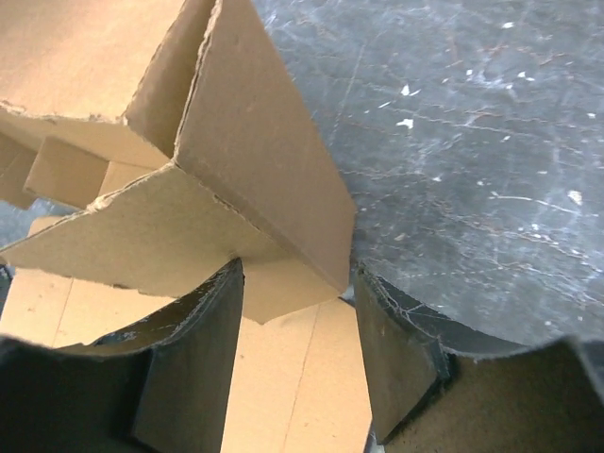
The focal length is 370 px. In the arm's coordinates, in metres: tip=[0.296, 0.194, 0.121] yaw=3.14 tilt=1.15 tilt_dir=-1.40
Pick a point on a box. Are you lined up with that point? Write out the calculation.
Box: at (154, 115)
Going straight down, the gripper lands at: (316, 275)
Offset right in the picture ≈ -0.009 m
Offset up in the picture ≈ 0.030 m
Picture right, in the arm's axes = (cos(yaw), sin(yaw)) = (cos(3.14), sin(3.14)) = (-1.000, 0.002)
Picture up, in the arm's axes = (-sin(yaw), cos(yaw)) = (-0.002, -1.000)
Move = offset right * picture right + offset up * picture up = -0.009 * (-1.000, 0.002) + 0.030 * (-0.002, -1.000) = (0.009, -0.030) m
Target = tip + move = (0.296, 0.194) + (0.009, -0.030) = (0.305, 0.164) m
Distance to move = sqrt(0.009^2 + (-0.030)^2) = 0.031 m
Lined up (within 0.02 m)? 0.031 >= 0.02, so no
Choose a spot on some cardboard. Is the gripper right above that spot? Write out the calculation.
Cardboard: at (298, 398)
Going straight down, the gripper lands at: (316, 275)
Offset right in the picture ≈ -0.045 m
Offset up in the picture ≈ -0.074 m
Picture right, in the arm's axes = (cos(yaw), sin(yaw)) = (cos(3.14), sin(3.14)) = (-1.000, 0.002)
Picture up, in the arm's axes = (-sin(yaw), cos(yaw)) = (-0.002, -1.000)
Move = offset right * picture right + offset up * picture up = -0.045 * (-1.000, 0.002) + (-0.074) * (-0.002, -1.000) = (0.045, 0.074) m
Target = tip + move = (0.296, 0.194) + (0.045, 0.074) = (0.341, 0.268) m
Distance to move = sqrt(0.045^2 + 0.074^2) = 0.087 m
Lined up (within 0.02 m)? 0.087 >= 0.02, so no
